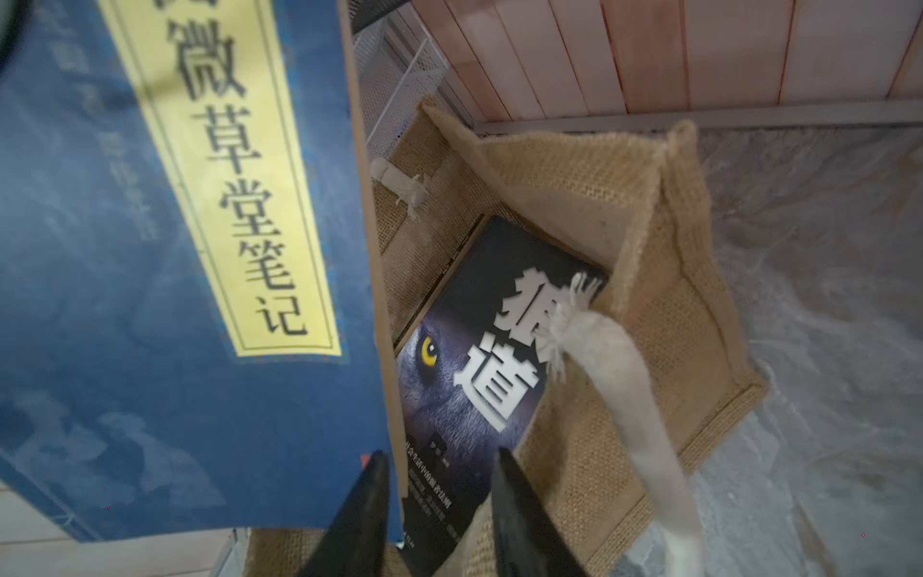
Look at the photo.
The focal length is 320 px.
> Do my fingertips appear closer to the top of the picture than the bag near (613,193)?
No.
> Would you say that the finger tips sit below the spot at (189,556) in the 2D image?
No.
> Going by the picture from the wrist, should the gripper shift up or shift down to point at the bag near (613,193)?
Up.
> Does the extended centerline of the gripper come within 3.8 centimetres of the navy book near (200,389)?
No.
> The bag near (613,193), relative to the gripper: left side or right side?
Right.
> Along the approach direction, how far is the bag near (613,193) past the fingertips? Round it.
4 centimetres.
